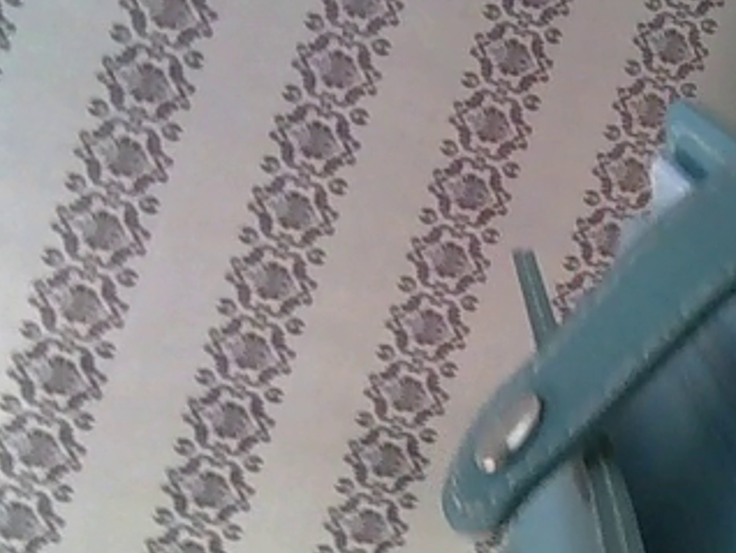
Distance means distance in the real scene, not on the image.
The spot at x=639, y=109 lies at a distance from the spot at x=5, y=366 of about 0.561 metres.
From the viewpoint of this photo, the spot at x=496, y=325 is 0.780 metres away.
From the look of it, the spot at x=65, y=387 is 0.747 metres from the camera.
The distance separating the spot at x=65, y=387 and the spot at x=496, y=325 is roughly 0.349 metres.
The spot at x=350, y=1 lies at roughly 0.756 metres from the camera.
